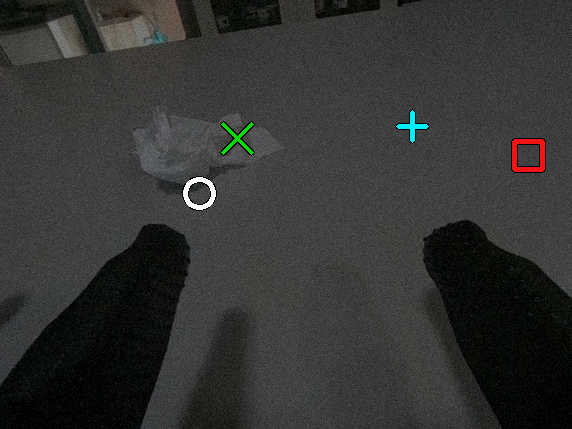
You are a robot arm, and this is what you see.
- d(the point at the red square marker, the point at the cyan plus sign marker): 0.062 m.
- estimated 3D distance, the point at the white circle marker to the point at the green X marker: 0.038 m.
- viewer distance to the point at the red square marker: 0.175 m.
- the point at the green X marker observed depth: 0.208 m.
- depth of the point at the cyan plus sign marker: 0.213 m.
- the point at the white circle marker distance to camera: 0.200 m.
